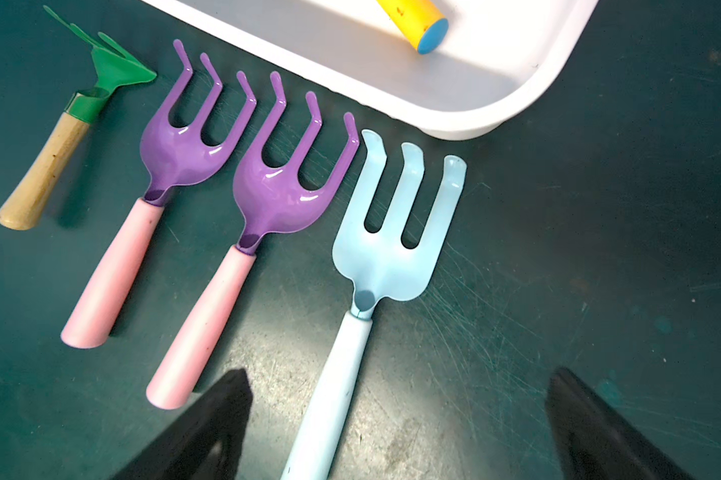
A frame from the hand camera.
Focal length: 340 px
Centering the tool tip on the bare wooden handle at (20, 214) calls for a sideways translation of 280 mm left.
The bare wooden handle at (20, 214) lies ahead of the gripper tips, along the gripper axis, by 160 mm.
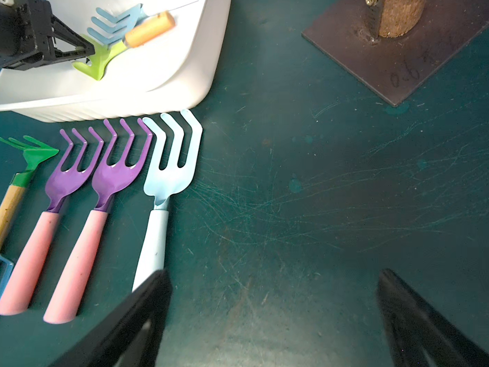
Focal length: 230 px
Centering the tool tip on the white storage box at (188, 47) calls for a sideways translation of 81 mm left.
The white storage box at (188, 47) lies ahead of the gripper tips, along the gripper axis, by 194 mm.
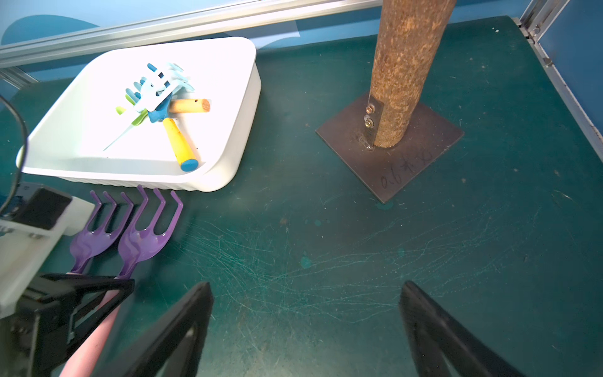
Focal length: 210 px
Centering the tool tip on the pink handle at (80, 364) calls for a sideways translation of 240 mm left.
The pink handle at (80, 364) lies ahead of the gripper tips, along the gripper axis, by 57 mm.
